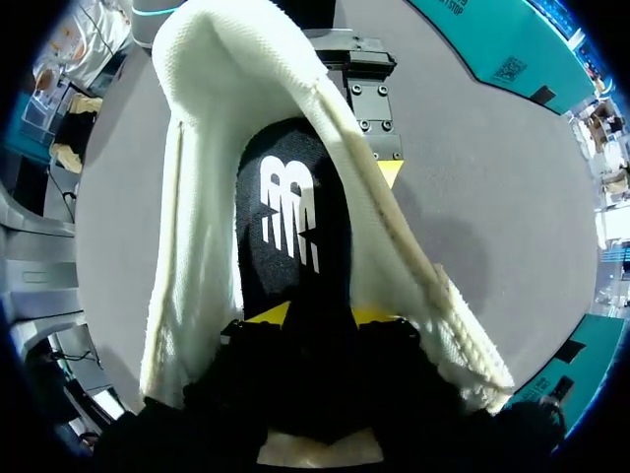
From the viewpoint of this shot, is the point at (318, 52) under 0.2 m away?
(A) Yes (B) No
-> (A)
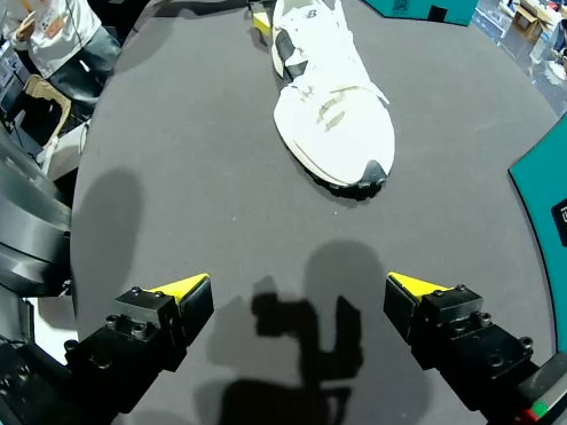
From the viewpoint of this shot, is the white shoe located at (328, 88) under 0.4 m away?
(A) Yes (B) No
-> (A)
